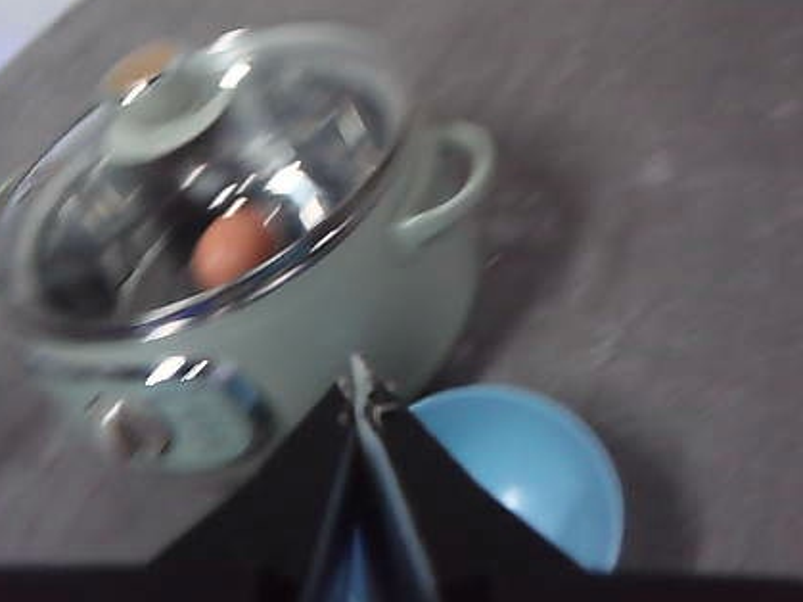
Can the camera see the lid right now?

Yes

Locate the brown egg and estimate the distance from the camera (m). (Use "unknown" if it's out of view.)

(240, 244), 0.474 m

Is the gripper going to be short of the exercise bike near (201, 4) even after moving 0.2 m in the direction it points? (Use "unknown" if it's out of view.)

unknown

